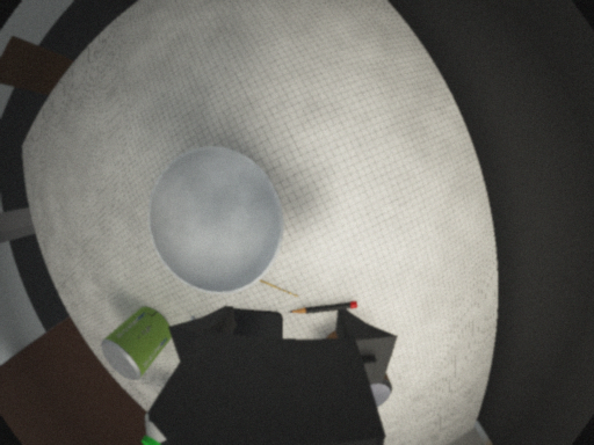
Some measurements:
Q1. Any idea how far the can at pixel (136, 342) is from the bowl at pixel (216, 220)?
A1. 207 mm

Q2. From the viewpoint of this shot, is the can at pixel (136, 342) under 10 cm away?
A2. no

